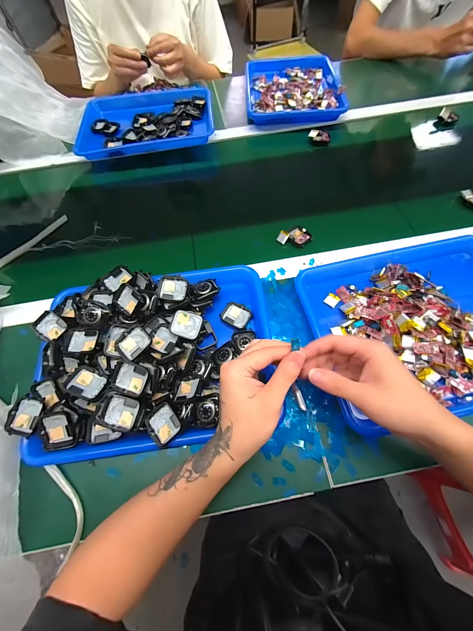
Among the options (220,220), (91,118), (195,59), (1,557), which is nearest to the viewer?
(1,557)

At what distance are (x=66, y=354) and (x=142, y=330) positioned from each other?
0.338 feet

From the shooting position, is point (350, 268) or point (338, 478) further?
point (350, 268)

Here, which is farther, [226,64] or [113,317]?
[226,64]

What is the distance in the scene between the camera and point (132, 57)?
0.586m

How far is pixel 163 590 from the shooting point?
0.762m

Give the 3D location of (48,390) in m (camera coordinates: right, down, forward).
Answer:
(-0.248, 0.098, 0.316)

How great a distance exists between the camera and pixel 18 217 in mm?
692

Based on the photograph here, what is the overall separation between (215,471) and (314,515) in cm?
28.6

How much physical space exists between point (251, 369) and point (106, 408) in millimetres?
194

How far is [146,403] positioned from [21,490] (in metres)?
0.172

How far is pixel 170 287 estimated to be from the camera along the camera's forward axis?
359 mm

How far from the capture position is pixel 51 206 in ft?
2.374

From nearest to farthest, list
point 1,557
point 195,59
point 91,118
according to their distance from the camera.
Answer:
point 1,557 → point 91,118 → point 195,59

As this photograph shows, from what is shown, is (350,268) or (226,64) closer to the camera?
(350,268)

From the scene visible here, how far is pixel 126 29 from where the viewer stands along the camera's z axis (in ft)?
2.168

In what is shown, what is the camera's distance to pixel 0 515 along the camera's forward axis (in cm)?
28.7

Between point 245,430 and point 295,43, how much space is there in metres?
2.752

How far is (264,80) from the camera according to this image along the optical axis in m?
0.677

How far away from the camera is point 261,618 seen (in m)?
0.268

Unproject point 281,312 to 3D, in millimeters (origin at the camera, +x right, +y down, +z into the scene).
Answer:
(72, -5, 382)

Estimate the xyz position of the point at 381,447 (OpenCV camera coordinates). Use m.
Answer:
(0.181, 0.165, 0.300)

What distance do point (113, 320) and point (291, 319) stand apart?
26.1cm
